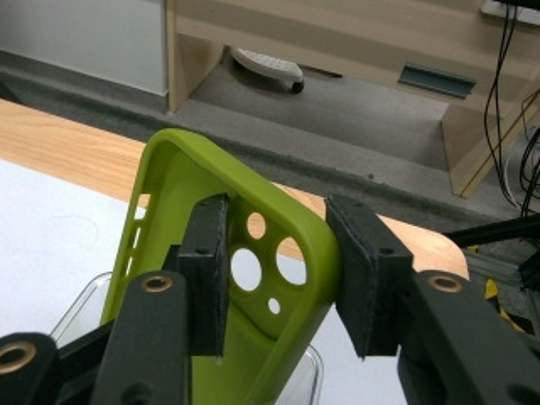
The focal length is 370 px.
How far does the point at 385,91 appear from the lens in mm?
1959

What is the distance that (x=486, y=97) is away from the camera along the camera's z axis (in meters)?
1.158

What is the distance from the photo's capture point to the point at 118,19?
4.121ft

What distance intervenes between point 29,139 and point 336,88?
5.710 feet

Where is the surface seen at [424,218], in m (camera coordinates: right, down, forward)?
(0.532, 0.055, 1.306)

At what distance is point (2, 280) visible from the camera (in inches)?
8.42

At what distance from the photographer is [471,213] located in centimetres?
136.5

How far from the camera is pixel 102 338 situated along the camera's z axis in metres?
0.065

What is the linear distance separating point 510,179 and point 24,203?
5.419 ft

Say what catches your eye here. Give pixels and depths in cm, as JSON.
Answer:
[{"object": "green phone case", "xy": [257, 311], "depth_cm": 11.7}]

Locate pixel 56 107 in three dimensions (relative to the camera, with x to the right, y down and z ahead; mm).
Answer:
(-856, -383, 1407)

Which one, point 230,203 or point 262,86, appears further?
point 262,86

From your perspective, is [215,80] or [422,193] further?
[215,80]

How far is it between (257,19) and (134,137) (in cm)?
61.2

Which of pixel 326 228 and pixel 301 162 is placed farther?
pixel 301 162

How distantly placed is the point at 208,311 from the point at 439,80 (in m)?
1.273

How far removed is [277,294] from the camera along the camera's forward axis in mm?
110

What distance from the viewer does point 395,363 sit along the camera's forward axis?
0.225m
